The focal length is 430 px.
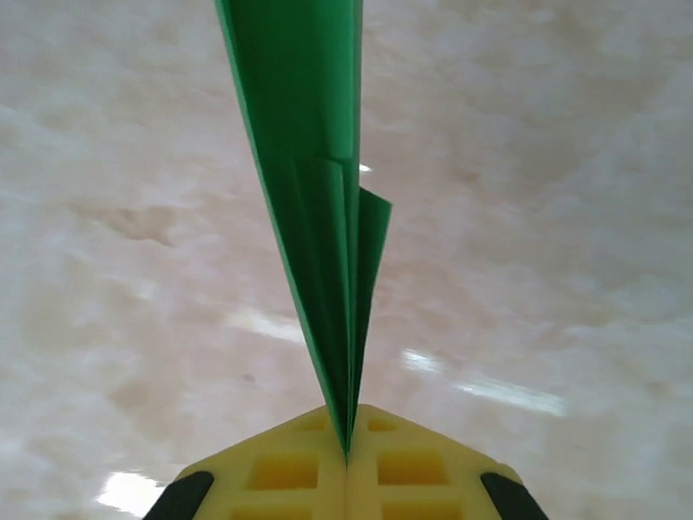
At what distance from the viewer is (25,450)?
269 mm

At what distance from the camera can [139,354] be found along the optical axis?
27.5 cm

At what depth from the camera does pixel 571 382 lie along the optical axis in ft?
0.839

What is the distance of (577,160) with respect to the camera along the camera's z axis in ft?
0.917

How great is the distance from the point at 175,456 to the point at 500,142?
29.2cm

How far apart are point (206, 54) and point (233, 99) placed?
4.3cm

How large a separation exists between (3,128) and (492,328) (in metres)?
0.374

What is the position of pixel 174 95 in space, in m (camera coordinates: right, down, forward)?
(-0.125, -0.122, 0.306)

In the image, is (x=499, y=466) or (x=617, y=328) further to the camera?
(x=617, y=328)

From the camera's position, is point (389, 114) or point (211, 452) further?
point (389, 114)

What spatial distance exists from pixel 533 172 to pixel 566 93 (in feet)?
0.206

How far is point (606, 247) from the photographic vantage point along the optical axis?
26.9 cm

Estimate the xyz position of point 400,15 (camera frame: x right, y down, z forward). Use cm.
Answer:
(3.9, -18.0, 30.6)

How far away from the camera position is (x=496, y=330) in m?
0.264

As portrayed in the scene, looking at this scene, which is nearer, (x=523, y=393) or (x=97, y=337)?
(x=523, y=393)

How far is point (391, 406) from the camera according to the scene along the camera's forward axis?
0.260m

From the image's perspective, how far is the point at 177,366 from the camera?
0.272m
